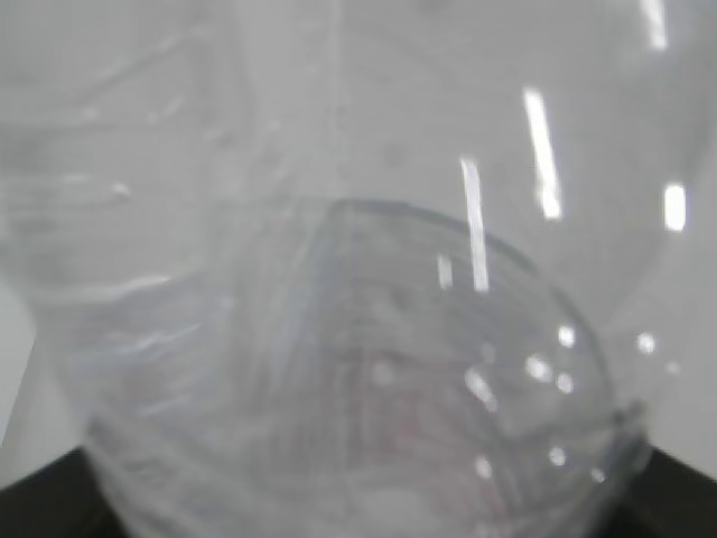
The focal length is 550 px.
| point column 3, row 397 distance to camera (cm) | 37 |
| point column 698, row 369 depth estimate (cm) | 34 |
